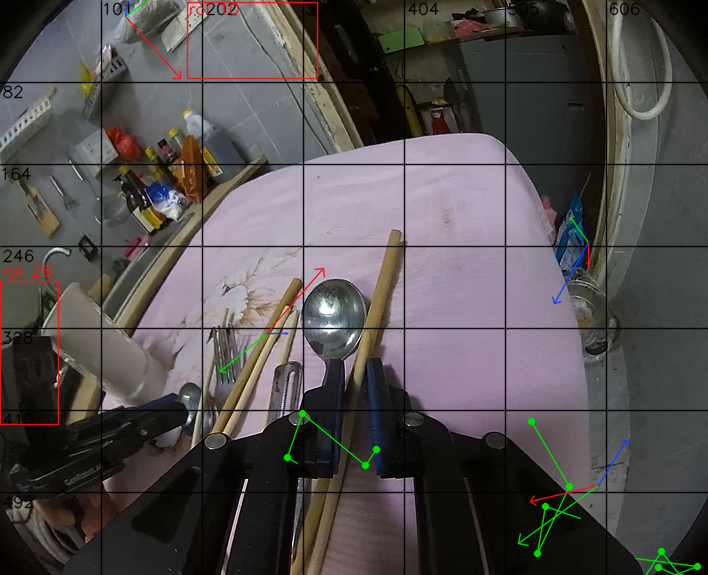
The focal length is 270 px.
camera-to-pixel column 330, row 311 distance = 15 centimeters
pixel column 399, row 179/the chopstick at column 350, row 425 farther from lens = pixel column 399, row 179
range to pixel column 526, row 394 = 9 centimeters
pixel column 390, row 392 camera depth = 9 centimeters
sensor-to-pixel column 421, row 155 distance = 27 centimeters
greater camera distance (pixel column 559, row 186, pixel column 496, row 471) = pixel column 559, row 186
